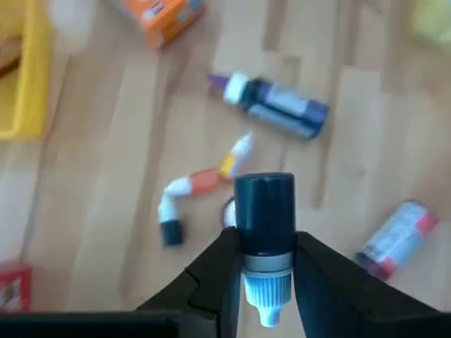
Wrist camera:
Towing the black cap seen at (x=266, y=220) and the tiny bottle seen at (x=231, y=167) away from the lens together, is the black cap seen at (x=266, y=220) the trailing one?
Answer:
yes
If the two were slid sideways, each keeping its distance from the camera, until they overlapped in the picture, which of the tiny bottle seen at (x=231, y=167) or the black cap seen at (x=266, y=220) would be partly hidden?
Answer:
the tiny bottle
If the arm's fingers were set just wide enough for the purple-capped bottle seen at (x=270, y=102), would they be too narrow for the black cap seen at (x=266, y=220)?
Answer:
no
